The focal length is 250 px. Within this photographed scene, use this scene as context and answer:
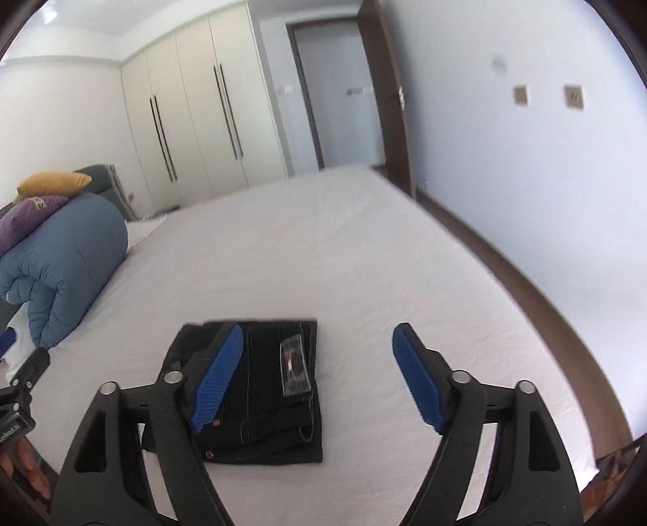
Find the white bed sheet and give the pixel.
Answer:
(324,251)

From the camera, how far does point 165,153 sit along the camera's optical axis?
7.732ft

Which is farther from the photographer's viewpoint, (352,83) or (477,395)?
(352,83)

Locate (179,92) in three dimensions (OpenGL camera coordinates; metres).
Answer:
(-1.598, 1.948, -1.982)

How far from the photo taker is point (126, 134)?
6.687ft

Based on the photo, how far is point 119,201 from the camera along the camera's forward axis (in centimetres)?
181.7

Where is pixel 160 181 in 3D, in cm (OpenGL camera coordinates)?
(-202.8, 106.9, -255.1)

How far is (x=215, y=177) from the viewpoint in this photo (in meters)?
2.664

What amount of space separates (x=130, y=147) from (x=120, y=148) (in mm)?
181

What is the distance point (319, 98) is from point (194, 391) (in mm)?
3863

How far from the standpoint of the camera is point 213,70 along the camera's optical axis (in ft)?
6.274

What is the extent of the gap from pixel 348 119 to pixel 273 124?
1.407m

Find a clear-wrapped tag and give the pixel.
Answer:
(295, 368)

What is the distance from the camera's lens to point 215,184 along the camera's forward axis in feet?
8.899

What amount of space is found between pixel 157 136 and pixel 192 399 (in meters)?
3.295

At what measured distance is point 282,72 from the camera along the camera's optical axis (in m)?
2.363

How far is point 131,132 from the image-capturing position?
6.882 ft

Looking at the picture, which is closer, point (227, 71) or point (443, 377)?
point (443, 377)

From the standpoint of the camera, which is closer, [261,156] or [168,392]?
[168,392]
